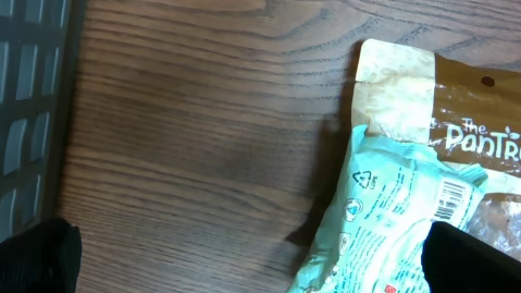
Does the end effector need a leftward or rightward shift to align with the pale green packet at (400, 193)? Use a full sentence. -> Relative to my fingers, the pale green packet at (400, 193) is on my right.
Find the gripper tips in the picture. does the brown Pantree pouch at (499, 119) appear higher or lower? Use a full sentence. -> The brown Pantree pouch at (499, 119) is higher in the picture.
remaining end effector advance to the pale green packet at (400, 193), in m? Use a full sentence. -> In the gripper's forward direction, the gap from the tips to the pale green packet at (400, 193) measures 0.074 m.
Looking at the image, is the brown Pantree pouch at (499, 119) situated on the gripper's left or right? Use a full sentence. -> In the photo, the brown Pantree pouch at (499, 119) is found to the right of the gripper.
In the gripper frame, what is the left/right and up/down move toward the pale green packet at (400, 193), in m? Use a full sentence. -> The alignment correction needed for the pale green packet at (400, 193) in the gripper's own frame is 0.081 m right and 0.044 m down.
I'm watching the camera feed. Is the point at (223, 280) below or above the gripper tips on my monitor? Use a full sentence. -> The point at (223, 280) appears below the gripper tips in the camera image.
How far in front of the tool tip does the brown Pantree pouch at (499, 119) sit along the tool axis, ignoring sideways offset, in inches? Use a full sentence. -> For the fingertips to be even with the brown Pantree pouch at (499, 119), the arm must advance 4.1 in.
